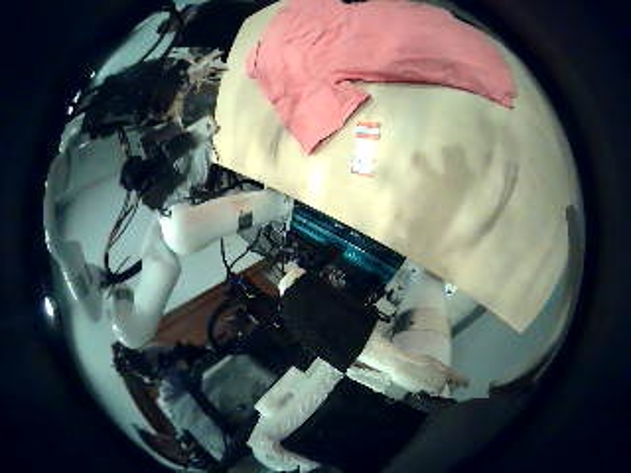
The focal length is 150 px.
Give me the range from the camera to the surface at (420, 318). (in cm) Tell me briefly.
Depth: 16.2cm.

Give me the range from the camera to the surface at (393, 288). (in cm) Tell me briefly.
Depth: 31.9cm.

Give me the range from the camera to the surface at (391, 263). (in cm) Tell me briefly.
Depth: 31.9cm.

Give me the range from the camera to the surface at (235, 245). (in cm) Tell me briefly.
Depth: 189.8cm.

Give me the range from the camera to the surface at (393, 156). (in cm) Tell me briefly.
Depth: 20.8cm.

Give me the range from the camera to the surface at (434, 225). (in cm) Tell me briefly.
Depth: 20.2cm.

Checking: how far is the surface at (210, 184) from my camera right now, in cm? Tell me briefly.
That's 129.4cm.

